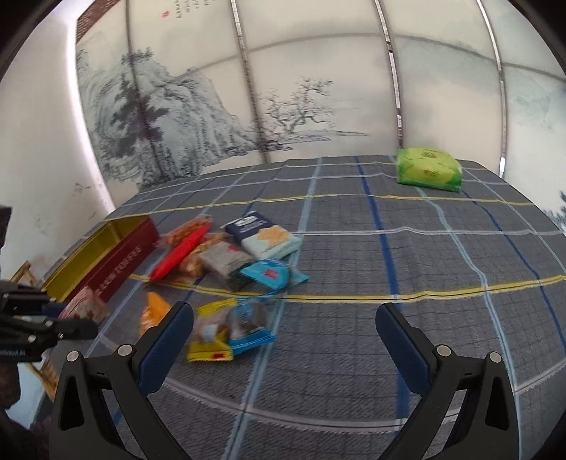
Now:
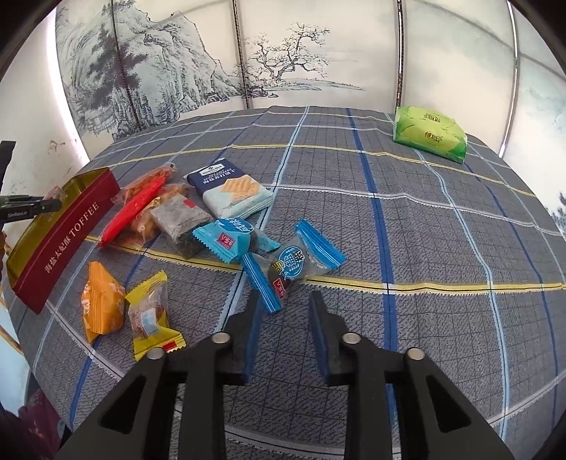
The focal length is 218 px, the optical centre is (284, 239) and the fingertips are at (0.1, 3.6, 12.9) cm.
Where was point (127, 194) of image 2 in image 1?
[170, 240]
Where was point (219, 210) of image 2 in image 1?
[258, 253]
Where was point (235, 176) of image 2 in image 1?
[267, 226]
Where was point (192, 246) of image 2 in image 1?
[239, 281]
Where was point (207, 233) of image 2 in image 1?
[253, 271]
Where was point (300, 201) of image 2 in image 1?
[322, 244]
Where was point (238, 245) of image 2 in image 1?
[282, 276]
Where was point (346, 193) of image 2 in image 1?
[358, 234]
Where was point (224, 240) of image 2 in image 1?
[270, 273]
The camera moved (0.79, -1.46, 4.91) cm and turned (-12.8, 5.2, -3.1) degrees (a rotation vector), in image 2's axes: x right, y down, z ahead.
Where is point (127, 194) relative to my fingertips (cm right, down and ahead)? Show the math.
Same point in image 1: (170, 240)
Lens distortion: too large to triangulate
Depth: about 22.3 cm
Right of the camera: about -20.1 cm
Down from the camera: about -5.8 cm
From the fingertips = (right, down, depth) - fingertips = (-20.1, -5.8, 22.3) - (0.1, 3.6, 12.9) = (-20.2, -9.4, 9.4) cm
Between the fingers? no
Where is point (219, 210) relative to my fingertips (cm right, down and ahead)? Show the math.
Same point in image 1: (258, 253)
Lens distortion: too large to triangulate
Depth: about 18.4 cm
Right of the camera: about -5.7 cm
Down from the camera: about -2.6 cm
From the fingertips = (right, down, depth) - fingertips = (-5.7, -2.6, 18.4) - (0.1, 3.6, 12.9) = (-5.8, -6.2, 5.5) cm
Between the fingers? no
